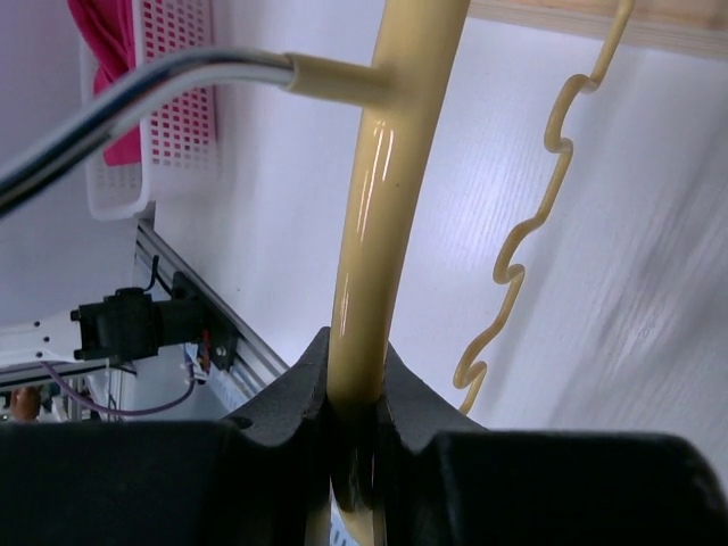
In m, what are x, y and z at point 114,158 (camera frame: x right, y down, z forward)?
(-0.366, -0.173, 0.647)

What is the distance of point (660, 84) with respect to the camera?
21.9 cm

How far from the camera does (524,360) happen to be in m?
0.28

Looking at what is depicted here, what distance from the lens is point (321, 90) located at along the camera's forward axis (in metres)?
0.07

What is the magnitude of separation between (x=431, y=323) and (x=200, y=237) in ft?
1.36

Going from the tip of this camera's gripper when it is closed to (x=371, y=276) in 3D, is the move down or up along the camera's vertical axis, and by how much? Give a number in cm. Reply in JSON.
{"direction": "up", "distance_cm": 2.0}

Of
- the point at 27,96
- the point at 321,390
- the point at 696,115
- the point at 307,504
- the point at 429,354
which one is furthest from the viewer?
the point at 27,96

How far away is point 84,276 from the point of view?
31.50 inches

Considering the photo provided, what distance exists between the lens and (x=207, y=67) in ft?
0.21

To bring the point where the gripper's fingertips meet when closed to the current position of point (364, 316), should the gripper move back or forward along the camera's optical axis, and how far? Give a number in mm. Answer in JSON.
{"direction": "back", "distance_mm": 65}

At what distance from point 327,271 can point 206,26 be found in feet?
1.17

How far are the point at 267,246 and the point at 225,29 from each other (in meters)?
0.27

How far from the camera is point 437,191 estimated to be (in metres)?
0.32

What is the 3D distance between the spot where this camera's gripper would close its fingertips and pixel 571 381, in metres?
0.17

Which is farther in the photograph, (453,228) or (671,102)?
(453,228)

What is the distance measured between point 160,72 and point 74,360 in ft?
1.84

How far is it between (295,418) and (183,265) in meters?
0.66

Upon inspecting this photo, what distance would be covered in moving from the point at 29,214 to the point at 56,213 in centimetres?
3.7

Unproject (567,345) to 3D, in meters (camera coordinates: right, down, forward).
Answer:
(0.120, 0.040, 0.262)

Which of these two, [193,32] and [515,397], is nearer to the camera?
[515,397]

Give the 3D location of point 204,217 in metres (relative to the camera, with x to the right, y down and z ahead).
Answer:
(-0.221, -0.081, 0.614)

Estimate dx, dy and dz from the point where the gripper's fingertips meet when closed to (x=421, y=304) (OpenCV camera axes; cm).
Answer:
(4.8, 0.1, 19.3)

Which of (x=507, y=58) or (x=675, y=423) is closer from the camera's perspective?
(x=675, y=423)

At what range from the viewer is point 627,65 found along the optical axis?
229 mm

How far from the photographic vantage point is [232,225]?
55.7 cm

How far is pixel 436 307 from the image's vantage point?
13.06 inches

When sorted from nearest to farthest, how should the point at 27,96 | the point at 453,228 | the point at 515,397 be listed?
the point at 515,397
the point at 453,228
the point at 27,96
